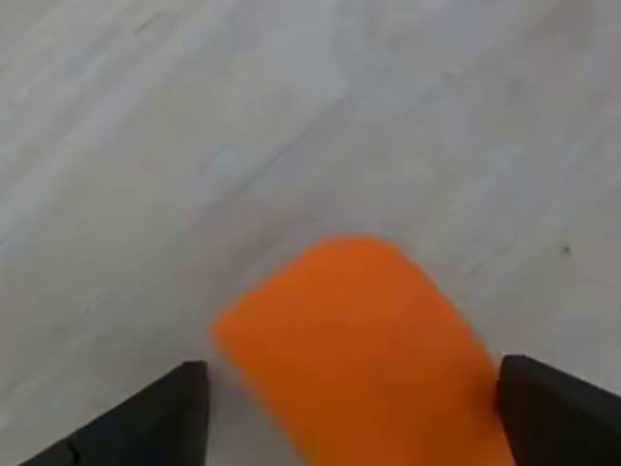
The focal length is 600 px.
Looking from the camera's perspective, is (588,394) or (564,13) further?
(564,13)

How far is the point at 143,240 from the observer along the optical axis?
9.9 centimetres

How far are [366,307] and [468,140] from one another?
0.111 feet

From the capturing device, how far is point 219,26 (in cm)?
10.1

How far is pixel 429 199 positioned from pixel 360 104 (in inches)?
0.78

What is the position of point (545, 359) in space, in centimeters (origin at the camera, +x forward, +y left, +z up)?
(10.6, -4.2, -2.2)

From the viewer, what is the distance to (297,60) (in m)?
0.103

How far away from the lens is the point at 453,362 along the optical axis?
0.340 feet

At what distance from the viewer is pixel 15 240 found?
0.317 feet

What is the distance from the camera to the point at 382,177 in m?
0.104

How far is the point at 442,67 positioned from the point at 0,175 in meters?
0.076

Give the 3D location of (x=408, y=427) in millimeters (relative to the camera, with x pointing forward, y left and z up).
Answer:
(102, -17, -34)

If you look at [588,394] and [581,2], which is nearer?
[588,394]

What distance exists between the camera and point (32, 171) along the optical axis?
97 mm

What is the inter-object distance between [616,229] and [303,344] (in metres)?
0.059

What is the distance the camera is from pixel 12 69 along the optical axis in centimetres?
9.8

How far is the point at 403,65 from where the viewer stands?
4.13 inches

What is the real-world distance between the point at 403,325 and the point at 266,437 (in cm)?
3.0

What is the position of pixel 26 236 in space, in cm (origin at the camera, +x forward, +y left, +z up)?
(9.7, 4.6, -0.1)

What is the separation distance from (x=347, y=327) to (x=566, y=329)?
0.039 metres
